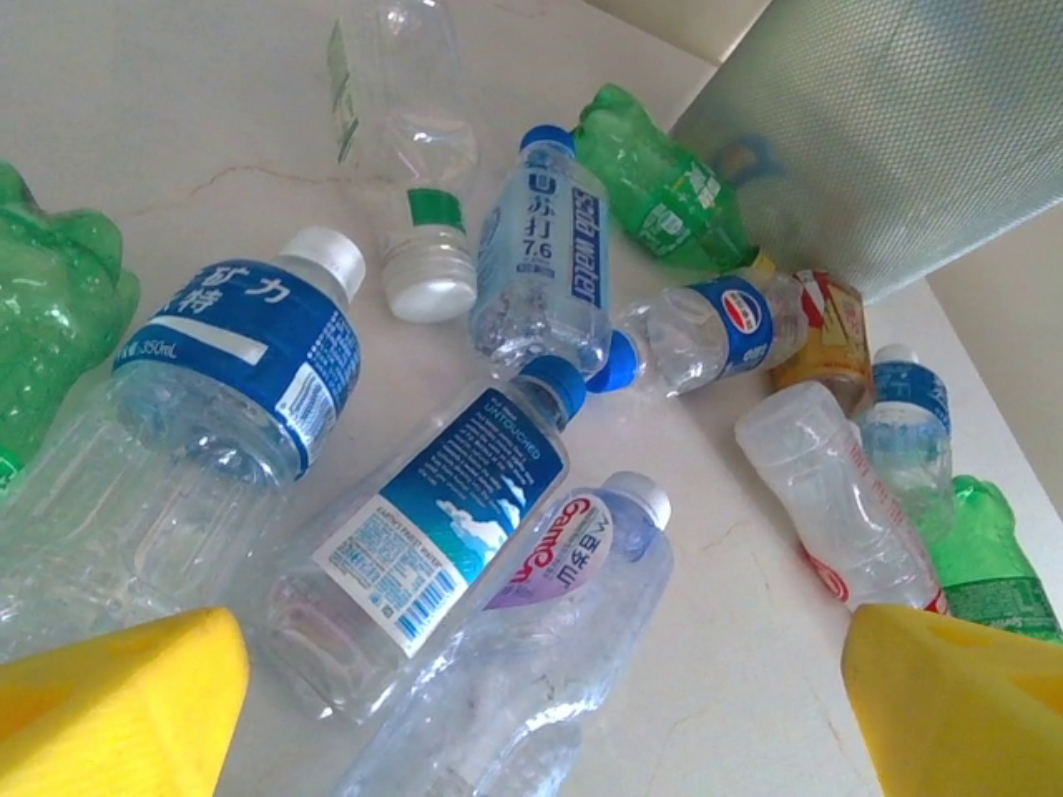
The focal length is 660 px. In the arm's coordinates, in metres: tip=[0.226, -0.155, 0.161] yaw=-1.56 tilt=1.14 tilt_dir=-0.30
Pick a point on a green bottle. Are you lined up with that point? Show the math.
Green bottle: at (68, 298)
Where the gripper would land, going straight down: (282, 743)
Gap right in the picture ≈ -0.090 m
Gap up in the picture ≈ 0.097 m
Picture right, in the arm's axes = (cos(yaw), sin(yaw)) = (cos(-1.56), sin(-1.56)) = (0.011, -1.000)
Picture up, in the arm's axes = (-sin(yaw), cos(yaw)) = (1.000, 0.011)
Move = gap right × picture right + gap up × picture up = -0.090 × (0.011, -1.000) + 0.097 × (1.000, 0.011) = (0.096, 0.091) m
Target = tip + move = (0.226, -0.155) + (0.096, 0.091) = (0.322, -0.064) m
Distance to move = √(0.096² + 0.091²) = 0.132 m
Lined up (within 0.02 m)? 0.132 ≥ 0.02, so no
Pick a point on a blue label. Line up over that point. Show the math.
Blue label: at (253, 327)
Where the gripper would land, going straight down: (282, 743)
Gap right in the picture ≈ -0.045 m
Gap up in the picture ≈ 0.098 m
Picture right, in the arm's axes = (cos(yaw), sin(yaw)) = (cos(-1.56), sin(-1.56)) = (0.011, -1.000)
Picture up, in the arm's axes = (-sin(yaw), cos(yaw)) = (1.000, 0.011)
Move = gap right × picture right + gap up × picture up = -0.045 × (0.011, -1.000) + 0.098 × (1.000, 0.011) = (0.098, 0.046) m
Target = tip + move = (0.226, -0.155) + (0.098, 0.046) = (0.324, -0.109) m
Distance to move = √(0.098² + 0.046²) = 0.108 m
Lined up to begin with (within 0.02 m)? 0.108 ≥ 0.02, so no
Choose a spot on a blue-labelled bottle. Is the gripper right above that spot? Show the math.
Blue-labelled bottle: at (543, 239)
Where the gripper would land, going straight down: (282, 743)
Gap right in the picture ≈ 0.058 m
Gap up in the picture ≈ 0.197 m
Picture right, in the arm's axes = (cos(yaw), sin(yaw)) = (cos(-1.56), sin(-1.56)) = (0.011, -1.000)
Picture up, in the arm's axes = (-sin(yaw), cos(yaw)) = (1.000, 0.011)
Move = gap right × picture right + gap up × picture up = 0.058 × (0.011, -1.000) + 0.197 × (1.000, 0.011) = (0.198, -0.056) m
Target = tip + move = (0.226, -0.155) + (0.198, -0.056) = (0.424, -0.211) m
Distance to move = √(0.198² + (-0.056)²) = 0.206 m
Lined up (within 0.02 m)? 0.206 ≥ 0.02, so no
